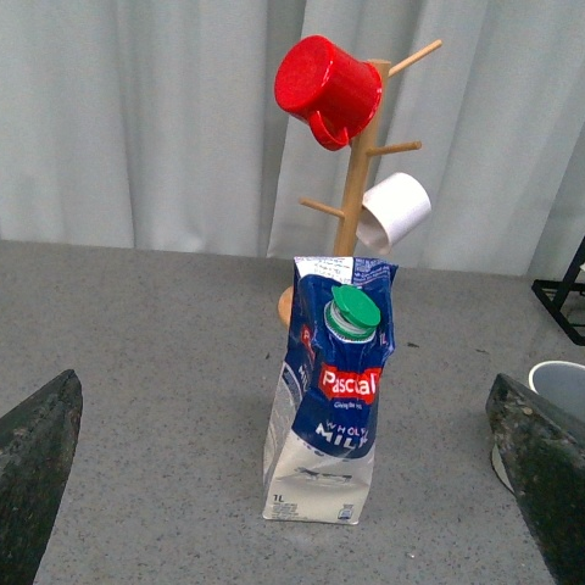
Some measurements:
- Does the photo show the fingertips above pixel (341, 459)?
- Yes.
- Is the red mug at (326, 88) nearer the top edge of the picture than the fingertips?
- Yes.
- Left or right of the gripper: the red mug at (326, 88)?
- Right, I think.
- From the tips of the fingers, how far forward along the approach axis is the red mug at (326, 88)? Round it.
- 14 in from the fingertips.
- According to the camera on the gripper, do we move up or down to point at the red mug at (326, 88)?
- Go up.
